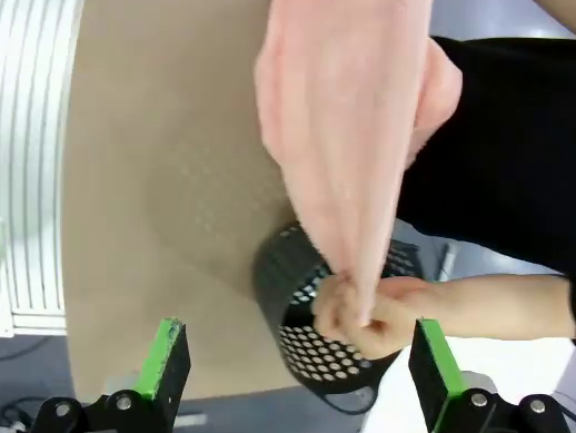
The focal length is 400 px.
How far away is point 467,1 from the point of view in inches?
67.31

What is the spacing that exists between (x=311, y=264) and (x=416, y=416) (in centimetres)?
81.4

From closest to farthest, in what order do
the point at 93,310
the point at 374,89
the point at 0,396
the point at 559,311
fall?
the point at 374,89
the point at 559,311
the point at 93,310
the point at 0,396

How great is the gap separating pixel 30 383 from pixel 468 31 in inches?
105.57

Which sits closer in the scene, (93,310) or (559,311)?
(559,311)

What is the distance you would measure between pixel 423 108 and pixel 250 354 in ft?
1.781

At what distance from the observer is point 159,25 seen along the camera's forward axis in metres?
0.517

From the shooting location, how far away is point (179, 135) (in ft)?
1.881

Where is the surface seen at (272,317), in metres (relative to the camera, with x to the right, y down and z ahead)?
(-0.020, 0.136, 0.529)

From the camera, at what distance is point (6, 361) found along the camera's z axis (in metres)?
1.353

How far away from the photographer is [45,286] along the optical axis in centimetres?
67.2

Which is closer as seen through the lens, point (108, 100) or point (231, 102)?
point (108, 100)

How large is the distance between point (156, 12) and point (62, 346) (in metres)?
1.465

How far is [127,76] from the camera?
521 mm

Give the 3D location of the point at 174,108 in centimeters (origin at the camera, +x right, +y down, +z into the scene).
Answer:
(-16.6, -15.8, 55.9)

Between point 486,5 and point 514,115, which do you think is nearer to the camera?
point 514,115

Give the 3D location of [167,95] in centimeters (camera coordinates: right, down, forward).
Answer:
(-17.5, -17.7, 55.0)

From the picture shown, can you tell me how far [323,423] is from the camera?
6.778ft

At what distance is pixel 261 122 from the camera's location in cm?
61.4

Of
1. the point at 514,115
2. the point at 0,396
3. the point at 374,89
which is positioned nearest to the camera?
the point at 374,89

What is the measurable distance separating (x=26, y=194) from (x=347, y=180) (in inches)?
22.92

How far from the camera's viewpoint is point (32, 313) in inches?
26.41

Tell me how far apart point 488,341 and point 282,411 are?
1.242m
